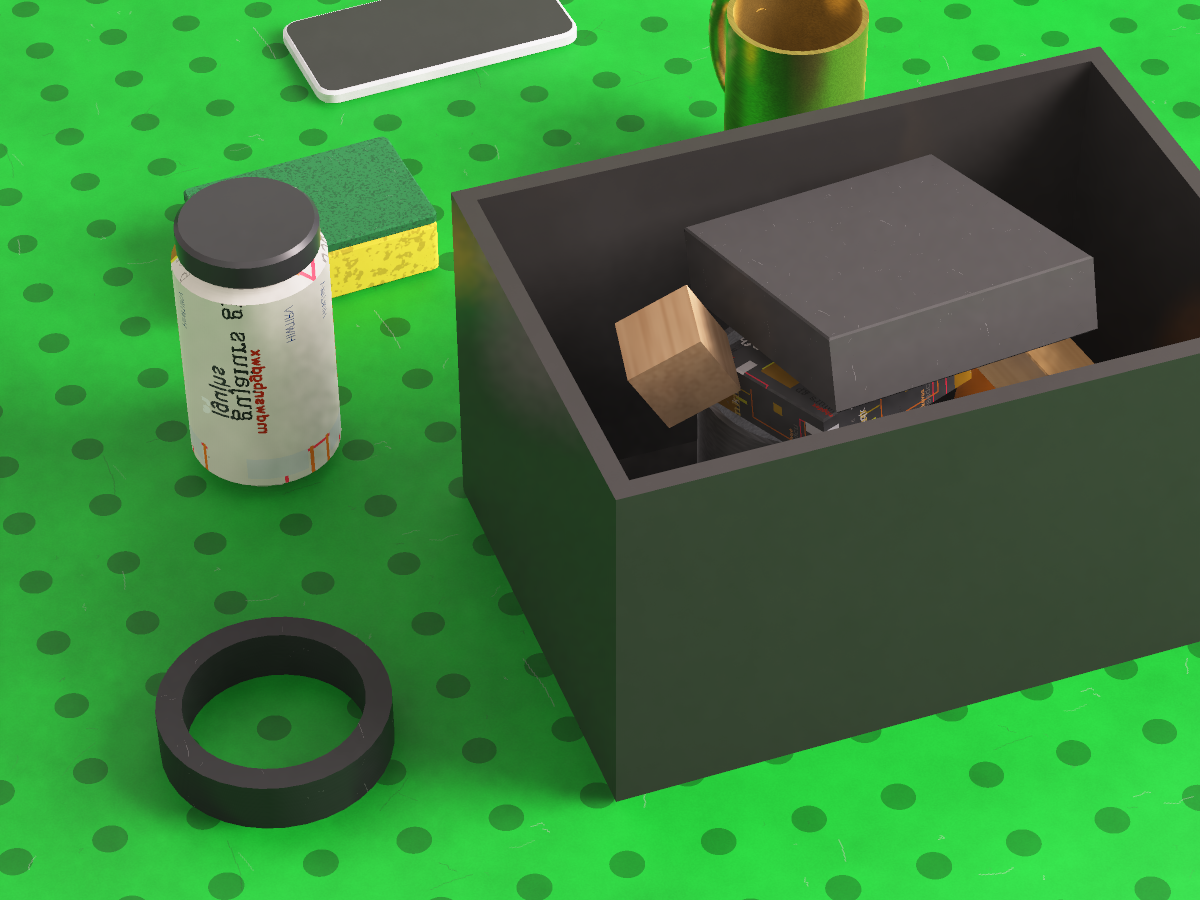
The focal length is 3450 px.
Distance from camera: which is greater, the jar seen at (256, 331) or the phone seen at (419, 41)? The phone.
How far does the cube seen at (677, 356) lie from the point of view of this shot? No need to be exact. 1.4 meters.
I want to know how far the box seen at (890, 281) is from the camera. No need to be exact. 1.4 meters.
